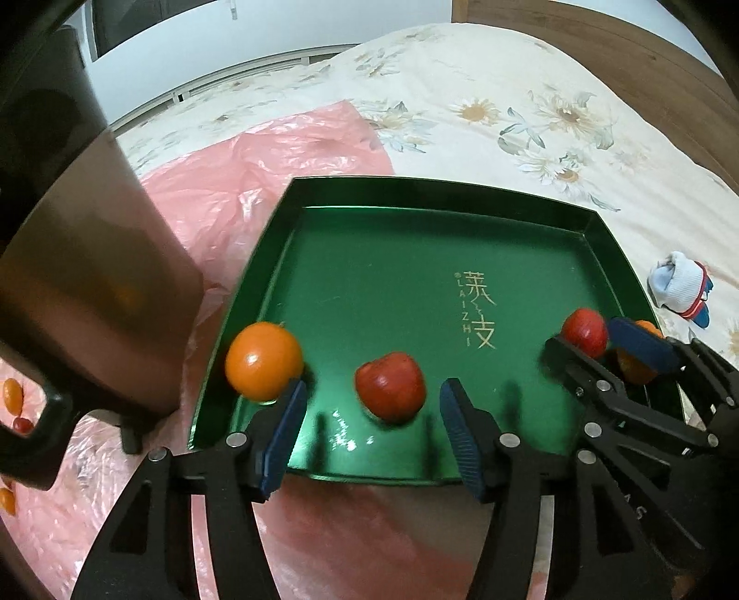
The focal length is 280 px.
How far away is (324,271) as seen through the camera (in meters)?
0.20

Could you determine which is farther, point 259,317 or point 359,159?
point 359,159

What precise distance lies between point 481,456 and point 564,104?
1.982ft

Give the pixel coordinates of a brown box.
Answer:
(93,259)

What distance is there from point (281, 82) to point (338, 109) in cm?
58.3

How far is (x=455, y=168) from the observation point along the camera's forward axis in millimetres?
282

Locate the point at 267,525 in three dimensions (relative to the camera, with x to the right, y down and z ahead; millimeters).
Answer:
(-50, 104, 101)

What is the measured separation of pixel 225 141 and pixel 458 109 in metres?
0.39

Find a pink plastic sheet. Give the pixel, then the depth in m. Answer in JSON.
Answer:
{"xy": [259, 166], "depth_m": 0.255}

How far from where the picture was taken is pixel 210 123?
466 mm

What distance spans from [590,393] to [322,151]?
32.3cm

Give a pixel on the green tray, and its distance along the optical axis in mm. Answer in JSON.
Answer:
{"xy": [601, 240], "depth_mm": 202}

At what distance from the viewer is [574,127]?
0.32 meters

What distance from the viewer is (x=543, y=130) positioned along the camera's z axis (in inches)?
13.14

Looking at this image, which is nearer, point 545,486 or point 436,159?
point 545,486

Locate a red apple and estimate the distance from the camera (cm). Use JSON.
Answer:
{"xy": [390, 387], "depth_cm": 12.2}

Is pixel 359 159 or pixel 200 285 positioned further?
pixel 359 159

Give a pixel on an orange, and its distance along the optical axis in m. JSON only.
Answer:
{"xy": [264, 361], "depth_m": 0.124}

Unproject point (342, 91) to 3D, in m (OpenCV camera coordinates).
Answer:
(-0.064, -0.495, 0.497)

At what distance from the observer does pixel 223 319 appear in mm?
140

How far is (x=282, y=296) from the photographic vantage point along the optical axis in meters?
0.18

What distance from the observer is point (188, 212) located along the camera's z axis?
0.25 meters
